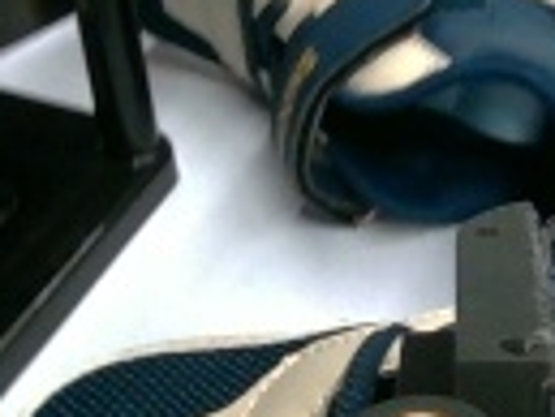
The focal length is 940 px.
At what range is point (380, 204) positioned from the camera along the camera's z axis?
0.280m

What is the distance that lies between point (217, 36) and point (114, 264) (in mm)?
84

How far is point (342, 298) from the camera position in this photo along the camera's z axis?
271mm

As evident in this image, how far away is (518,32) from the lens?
0.795 ft

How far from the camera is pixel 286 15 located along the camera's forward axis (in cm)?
27.8

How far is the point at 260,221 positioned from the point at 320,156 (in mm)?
32

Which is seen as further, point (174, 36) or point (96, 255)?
point (174, 36)

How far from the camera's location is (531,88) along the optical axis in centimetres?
23.9

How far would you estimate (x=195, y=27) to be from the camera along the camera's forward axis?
0.324 m

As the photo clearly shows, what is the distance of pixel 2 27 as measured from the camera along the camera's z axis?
0.202m

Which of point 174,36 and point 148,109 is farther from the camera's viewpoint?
point 174,36

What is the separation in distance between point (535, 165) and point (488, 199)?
0.019m

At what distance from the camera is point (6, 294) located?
0.267 meters

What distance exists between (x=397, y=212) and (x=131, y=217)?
78mm

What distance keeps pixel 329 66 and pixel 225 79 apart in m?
0.105

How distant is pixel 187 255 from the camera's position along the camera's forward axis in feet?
0.946

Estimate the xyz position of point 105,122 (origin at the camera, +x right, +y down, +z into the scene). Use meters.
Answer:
(-0.048, -0.025, 0.294)

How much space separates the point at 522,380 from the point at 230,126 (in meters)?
0.255

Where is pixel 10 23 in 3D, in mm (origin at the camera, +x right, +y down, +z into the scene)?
(-51, -37, 203)

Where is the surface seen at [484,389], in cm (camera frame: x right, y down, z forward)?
(1.9, 1.6, 8.3)
